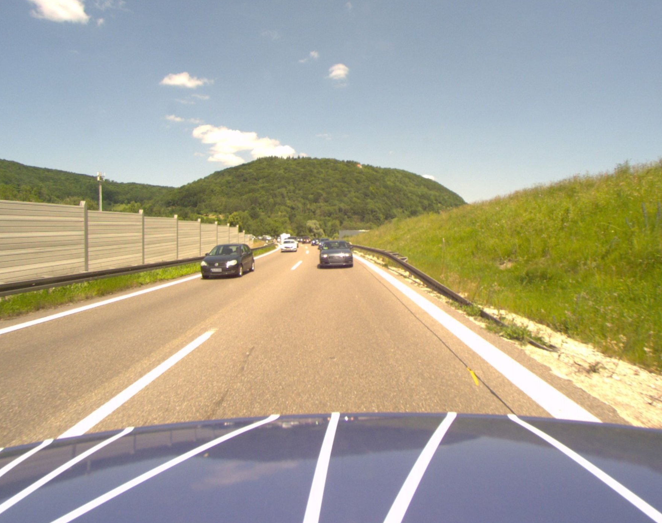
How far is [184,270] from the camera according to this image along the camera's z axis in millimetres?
17039

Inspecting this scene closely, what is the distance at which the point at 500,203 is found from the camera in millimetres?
22764

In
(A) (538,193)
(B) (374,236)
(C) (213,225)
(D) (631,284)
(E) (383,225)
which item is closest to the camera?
(D) (631,284)

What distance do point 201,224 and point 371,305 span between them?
20164mm

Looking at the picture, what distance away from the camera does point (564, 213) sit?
41.2ft

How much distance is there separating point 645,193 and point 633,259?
14.8 ft

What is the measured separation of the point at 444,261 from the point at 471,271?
1.98 metres

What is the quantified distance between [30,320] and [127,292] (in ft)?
12.1

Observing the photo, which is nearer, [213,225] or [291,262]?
[291,262]

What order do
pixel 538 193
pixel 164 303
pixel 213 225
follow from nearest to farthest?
pixel 164 303 → pixel 538 193 → pixel 213 225

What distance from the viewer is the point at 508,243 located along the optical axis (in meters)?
13.3

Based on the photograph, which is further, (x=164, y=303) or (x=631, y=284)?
(x=164, y=303)

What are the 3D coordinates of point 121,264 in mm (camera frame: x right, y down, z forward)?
(-9251, 109, 15400)

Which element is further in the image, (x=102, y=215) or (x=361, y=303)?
(x=102, y=215)

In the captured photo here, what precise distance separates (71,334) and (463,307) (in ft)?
25.2

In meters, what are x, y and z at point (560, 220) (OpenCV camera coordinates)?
(8.29, -1.49, 12.17)

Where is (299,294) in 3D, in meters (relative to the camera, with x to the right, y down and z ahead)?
(-0.92, 0.96, 10.35)

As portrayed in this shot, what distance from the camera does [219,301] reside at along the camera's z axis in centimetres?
984

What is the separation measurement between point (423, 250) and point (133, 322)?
16.4 m

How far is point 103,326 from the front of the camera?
738cm

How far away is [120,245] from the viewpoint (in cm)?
1525

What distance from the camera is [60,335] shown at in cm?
668

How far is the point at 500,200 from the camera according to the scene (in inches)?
893
